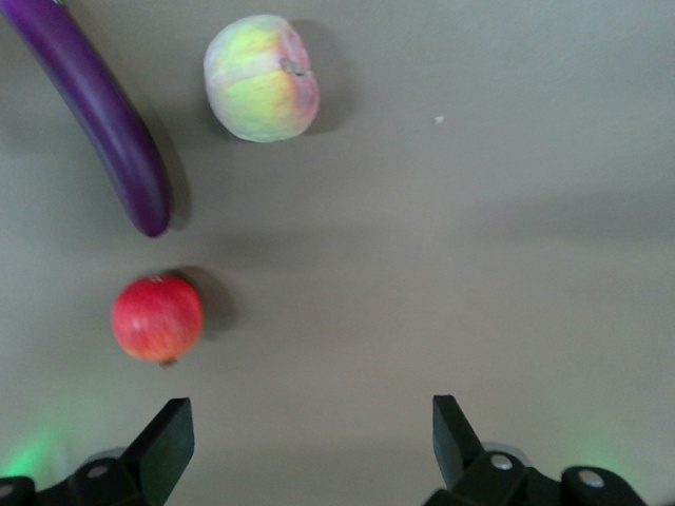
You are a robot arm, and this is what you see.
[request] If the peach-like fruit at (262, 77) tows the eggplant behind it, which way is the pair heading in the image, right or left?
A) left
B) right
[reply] B) right
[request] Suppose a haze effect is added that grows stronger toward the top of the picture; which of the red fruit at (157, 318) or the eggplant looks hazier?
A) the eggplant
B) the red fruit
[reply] A) the eggplant
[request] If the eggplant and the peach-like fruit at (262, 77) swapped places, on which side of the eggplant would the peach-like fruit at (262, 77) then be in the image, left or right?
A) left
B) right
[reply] A) left
